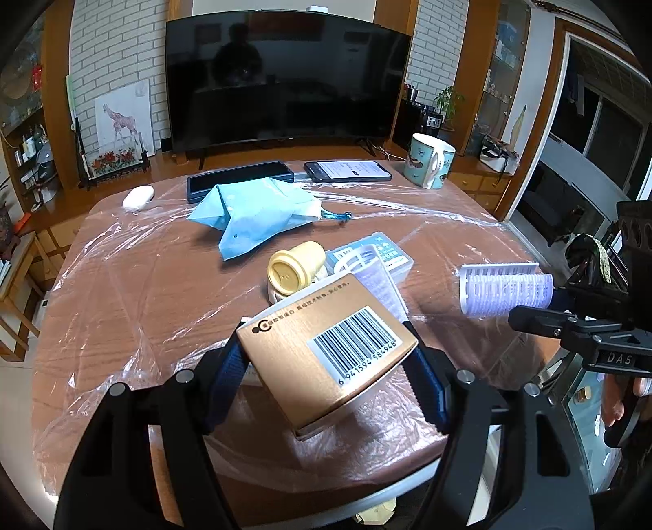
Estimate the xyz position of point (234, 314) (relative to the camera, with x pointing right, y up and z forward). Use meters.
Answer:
(-0.075, -0.040, 0.198)

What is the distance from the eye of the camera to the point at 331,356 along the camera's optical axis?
0.081 m

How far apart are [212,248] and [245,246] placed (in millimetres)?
61

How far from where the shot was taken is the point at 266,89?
94.4cm

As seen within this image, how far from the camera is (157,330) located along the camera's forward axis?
0.174 meters

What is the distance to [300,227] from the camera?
0.938ft

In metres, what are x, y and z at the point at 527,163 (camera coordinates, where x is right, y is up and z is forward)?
(1.844, 0.932, 1.548)

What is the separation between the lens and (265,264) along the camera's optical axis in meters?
0.240

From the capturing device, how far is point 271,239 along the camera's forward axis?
0.871 feet

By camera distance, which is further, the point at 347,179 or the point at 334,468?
the point at 347,179

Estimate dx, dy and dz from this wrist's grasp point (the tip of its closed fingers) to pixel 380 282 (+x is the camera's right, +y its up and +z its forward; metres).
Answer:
(0.037, 0.025, 0.027)

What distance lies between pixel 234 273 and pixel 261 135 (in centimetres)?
112.7

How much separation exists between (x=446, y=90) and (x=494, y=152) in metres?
0.644

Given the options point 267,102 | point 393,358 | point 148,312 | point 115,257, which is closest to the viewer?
point 393,358

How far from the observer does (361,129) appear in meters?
1.251

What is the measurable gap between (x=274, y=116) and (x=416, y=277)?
1.155 metres

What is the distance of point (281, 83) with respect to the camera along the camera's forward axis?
943 mm

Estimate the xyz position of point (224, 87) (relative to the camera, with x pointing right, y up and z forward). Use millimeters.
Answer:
(-449, 815, 856)

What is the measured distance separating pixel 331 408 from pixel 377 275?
0.101 metres

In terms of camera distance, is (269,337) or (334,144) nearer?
(269,337)

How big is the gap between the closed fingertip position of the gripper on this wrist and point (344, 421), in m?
0.076

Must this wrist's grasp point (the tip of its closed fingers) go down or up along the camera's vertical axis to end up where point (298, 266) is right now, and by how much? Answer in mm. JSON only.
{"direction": "up", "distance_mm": 35}

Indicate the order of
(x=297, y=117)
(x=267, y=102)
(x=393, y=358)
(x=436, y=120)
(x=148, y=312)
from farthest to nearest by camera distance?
(x=436, y=120) → (x=297, y=117) → (x=267, y=102) → (x=148, y=312) → (x=393, y=358)

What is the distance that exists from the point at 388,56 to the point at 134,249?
4.661 ft

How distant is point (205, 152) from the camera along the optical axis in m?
1.126

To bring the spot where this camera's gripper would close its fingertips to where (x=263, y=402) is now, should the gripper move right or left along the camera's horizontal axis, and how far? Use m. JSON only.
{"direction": "left", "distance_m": 0.041}
